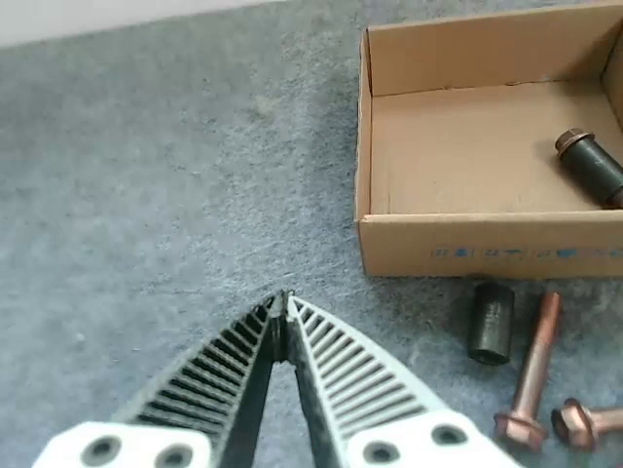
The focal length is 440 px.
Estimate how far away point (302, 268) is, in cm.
24.5
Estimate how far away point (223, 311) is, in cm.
23.9
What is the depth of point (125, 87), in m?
0.38
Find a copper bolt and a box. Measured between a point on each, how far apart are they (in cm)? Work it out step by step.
Copper bolt: at (578, 424), depth ≈ 16.8 cm
Box: at (468, 99), depth ≈ 29.1 cm
Offset across the image ≈ 16.1 cm
Depth offset = 29.1 − 16.8 = 12.3 cm
Straight-line distance = √(offset across the image² + depth offset²) = √(16.1² + 12.3²) = 20.3 cm
